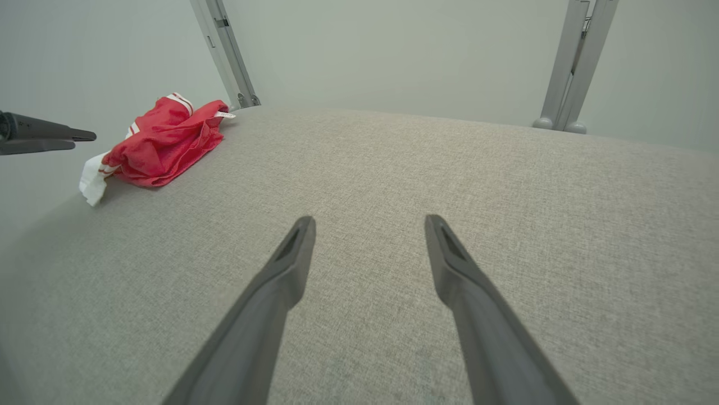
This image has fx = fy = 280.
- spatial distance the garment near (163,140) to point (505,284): 0.411 meters
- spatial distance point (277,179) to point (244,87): 0.923 meters
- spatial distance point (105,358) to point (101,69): 0.749 meters
